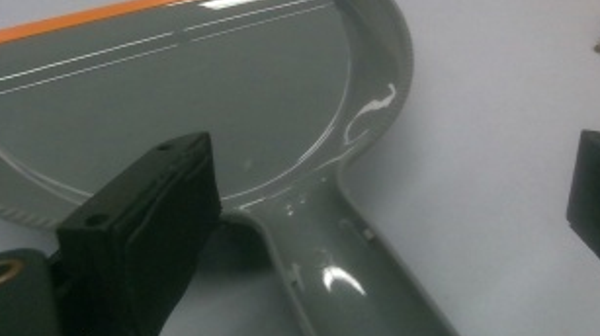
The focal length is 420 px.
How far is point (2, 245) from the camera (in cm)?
12.9
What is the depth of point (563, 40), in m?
0.234
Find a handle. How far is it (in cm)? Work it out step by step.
Location: (370, 317)
Edges: (303, 326), (392, 256)
Size in pixels = √((392 - 303)² + (326 - 256)²) = 113 px
Physical size ≈ 3.6 cm
Depth = focal length × physical size / size in pixels = 420 × 3.6 / 113 = 13.4 cm
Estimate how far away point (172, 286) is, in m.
0.072
